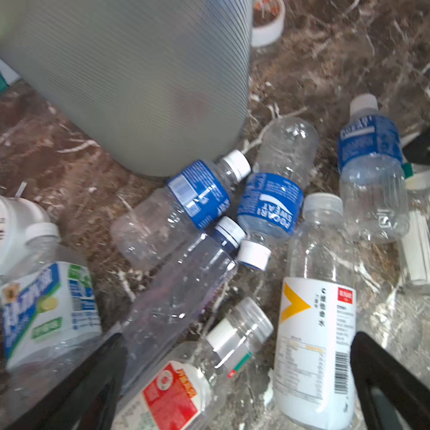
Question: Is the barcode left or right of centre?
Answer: right

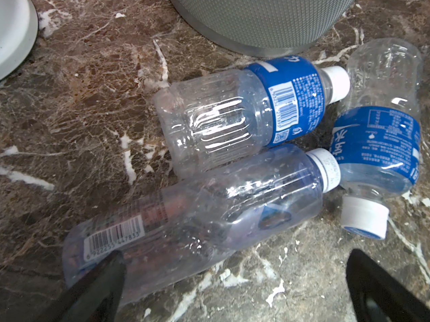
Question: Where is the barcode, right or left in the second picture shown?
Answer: left

